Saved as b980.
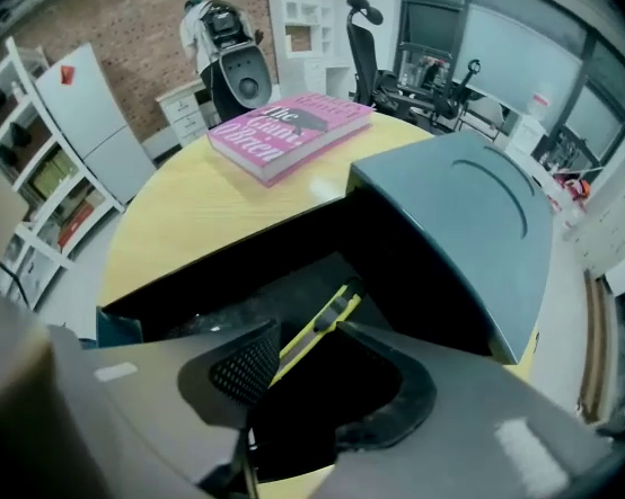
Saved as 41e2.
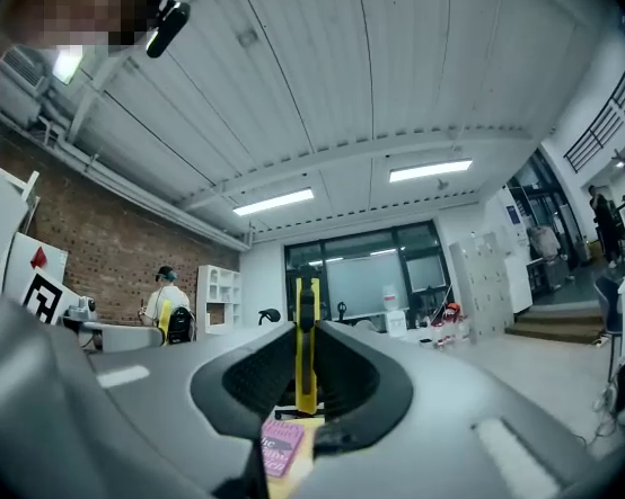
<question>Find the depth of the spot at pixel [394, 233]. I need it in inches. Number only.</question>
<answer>140.3</answer>
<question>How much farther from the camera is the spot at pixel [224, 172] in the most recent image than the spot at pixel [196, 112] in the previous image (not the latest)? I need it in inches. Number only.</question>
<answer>31.5</answer>
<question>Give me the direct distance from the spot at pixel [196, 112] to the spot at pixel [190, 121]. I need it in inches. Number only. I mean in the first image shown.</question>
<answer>4.1</answer>
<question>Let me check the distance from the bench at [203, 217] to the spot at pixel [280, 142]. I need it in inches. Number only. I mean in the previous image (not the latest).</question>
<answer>4.9</answer>
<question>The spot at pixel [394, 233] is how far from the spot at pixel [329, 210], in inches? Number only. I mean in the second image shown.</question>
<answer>62.0</answer>
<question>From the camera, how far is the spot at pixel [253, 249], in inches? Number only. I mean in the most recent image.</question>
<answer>157.2</answer>
